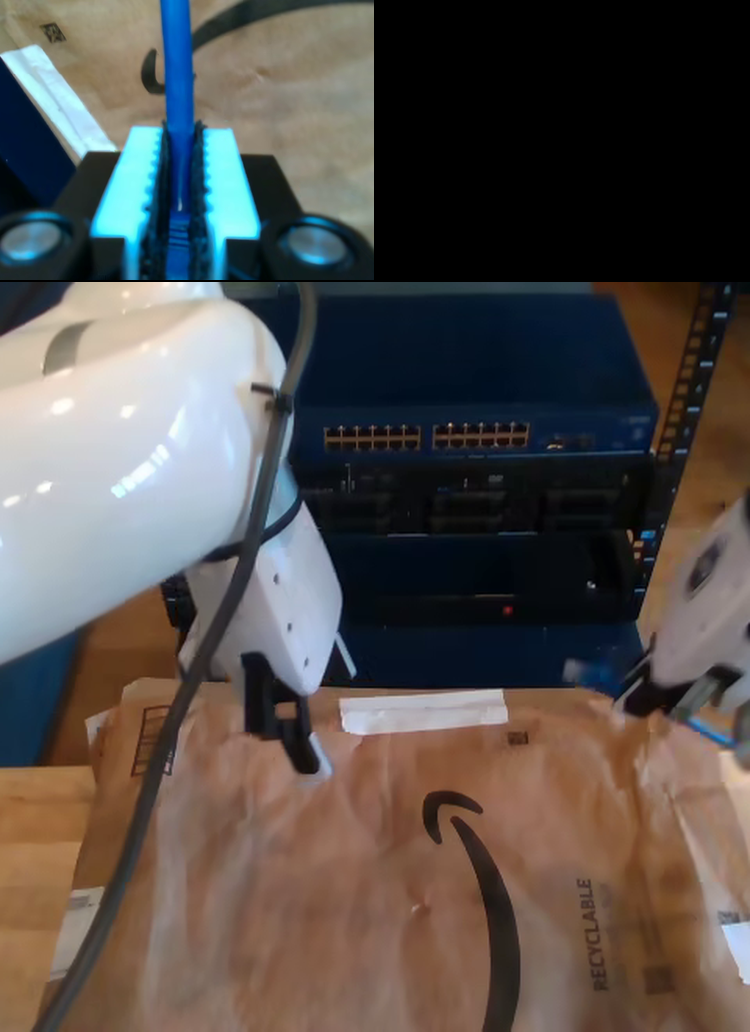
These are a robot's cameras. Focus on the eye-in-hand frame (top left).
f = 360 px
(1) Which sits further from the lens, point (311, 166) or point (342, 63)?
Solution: point (311, 166)
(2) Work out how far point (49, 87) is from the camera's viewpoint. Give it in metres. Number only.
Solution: 0.391
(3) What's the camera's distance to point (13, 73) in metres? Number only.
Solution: 0.387
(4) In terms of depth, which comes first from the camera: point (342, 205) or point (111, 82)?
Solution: point (111, 82)
